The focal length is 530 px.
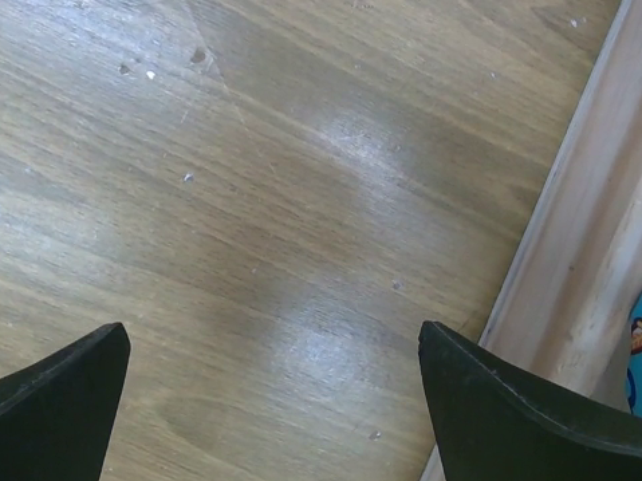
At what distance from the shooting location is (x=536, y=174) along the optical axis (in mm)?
207

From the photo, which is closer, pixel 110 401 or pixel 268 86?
pixel 110 401

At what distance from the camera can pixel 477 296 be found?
21.5cm

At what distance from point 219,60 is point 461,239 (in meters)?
0.113

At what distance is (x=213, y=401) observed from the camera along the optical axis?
0.215 meters

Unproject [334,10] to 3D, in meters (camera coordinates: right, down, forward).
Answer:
(0.004, -0.080, 0.188)

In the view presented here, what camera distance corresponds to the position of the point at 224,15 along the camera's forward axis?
185 mm

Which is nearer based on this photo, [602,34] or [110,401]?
[110,401]

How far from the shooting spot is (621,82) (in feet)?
0.594

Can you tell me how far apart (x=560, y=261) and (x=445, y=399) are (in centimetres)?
8.4

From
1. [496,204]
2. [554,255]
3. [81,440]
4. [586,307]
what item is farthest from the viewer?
[496,204]

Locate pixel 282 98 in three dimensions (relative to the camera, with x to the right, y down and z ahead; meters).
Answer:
(-0.014, -0.051, 0.192)

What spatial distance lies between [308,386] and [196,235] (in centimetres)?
7.8

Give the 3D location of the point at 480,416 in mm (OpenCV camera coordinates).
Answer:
(30, 33, 100)

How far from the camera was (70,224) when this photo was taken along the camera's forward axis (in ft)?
0.637

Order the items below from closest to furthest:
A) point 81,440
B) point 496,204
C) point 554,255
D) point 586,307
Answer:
point 81,440 < point 586,307 < point 554,255 < point 496,204

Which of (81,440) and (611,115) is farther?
(611,115)

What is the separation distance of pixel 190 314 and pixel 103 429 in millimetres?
82

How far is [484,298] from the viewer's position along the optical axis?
0.216 meters

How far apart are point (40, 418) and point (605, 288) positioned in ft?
0.509

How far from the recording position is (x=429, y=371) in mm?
137

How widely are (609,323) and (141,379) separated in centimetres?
17.1

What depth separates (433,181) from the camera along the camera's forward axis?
204 mm
